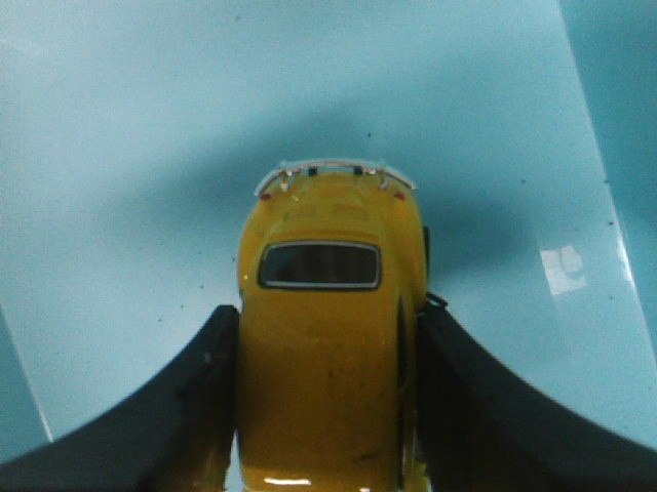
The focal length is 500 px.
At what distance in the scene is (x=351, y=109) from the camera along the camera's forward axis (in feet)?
0.567

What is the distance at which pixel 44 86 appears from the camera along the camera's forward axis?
17.7cm

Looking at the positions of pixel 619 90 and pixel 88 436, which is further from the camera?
pixel 619 90

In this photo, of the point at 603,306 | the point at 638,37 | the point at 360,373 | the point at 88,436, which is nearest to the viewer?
the point at 88,436

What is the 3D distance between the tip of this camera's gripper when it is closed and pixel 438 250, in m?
0.075

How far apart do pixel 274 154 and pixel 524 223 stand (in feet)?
0.292

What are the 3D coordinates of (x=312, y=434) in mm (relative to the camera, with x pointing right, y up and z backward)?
(-3, -40, -98)

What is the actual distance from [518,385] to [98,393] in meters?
0.160

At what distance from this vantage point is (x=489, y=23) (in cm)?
16.9

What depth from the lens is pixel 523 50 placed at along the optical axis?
169 mm

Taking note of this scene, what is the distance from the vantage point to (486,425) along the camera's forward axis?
0.219ft

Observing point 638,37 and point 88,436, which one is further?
point 638,37

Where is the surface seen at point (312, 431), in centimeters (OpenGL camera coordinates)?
(-0.3, -4.0, -9.8)

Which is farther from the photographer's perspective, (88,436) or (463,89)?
(463,89)

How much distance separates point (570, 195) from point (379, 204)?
0.279ft

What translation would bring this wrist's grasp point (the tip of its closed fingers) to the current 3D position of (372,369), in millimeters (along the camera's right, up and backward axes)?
(9, 5, 16)

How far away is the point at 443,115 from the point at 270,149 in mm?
60

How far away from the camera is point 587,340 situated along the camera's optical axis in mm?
177

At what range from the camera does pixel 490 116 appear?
0.562 feet

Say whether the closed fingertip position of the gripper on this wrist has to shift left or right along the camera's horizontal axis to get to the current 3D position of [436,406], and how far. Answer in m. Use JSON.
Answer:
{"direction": "right", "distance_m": 0.020}

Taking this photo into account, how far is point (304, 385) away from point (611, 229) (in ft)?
0.422

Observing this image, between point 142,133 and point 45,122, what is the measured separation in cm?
3.4

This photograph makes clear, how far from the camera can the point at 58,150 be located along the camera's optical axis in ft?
0.585

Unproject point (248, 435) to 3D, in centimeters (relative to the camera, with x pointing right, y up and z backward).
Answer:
(-1.5, -4.0, -9.7)

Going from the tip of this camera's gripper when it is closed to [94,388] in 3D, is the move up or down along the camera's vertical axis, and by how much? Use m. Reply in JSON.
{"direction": "down", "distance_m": 0.026}

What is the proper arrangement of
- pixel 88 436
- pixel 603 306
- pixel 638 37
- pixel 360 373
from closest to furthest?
pixel 88 436 → pixel 360 373 → pixel 638 37 → pixel 603 306

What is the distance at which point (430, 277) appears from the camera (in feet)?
0.582
